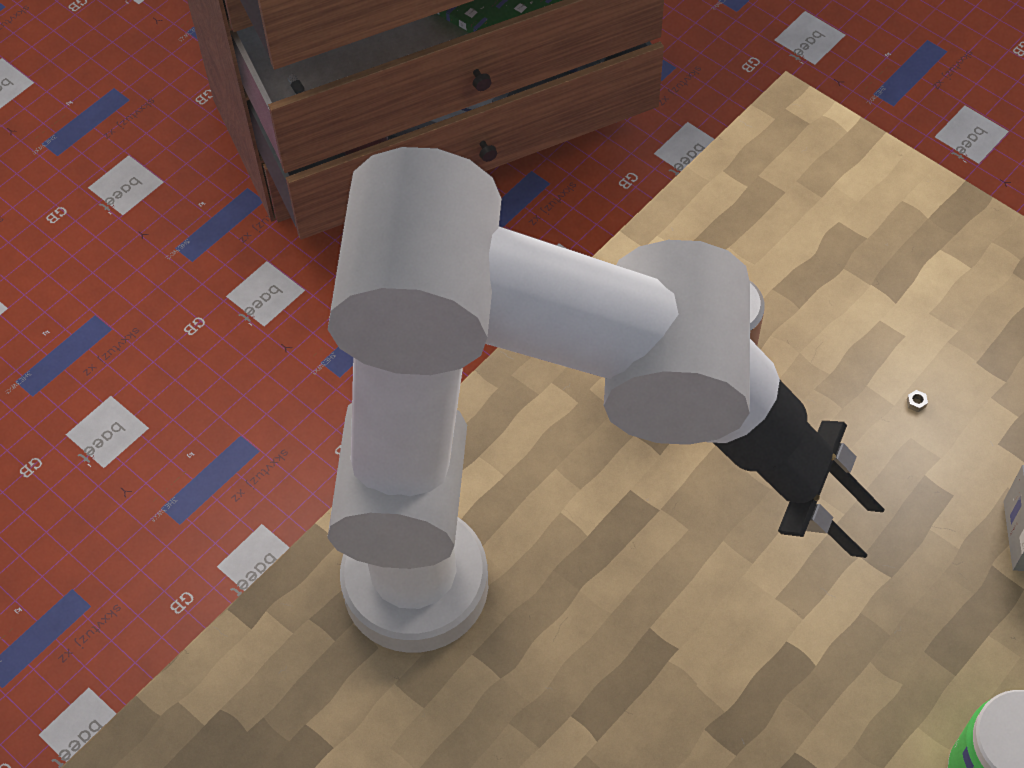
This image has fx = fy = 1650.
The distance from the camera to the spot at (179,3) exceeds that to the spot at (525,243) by 1.95 m.
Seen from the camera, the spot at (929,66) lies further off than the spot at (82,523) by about 0.42 m.
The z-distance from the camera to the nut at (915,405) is 1.48 m.
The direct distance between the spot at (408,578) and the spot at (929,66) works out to 1.87 m.
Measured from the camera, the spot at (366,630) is 1.37 m away.
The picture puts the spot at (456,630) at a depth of 1.36 m.
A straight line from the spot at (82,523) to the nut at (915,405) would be 1.38 m long.
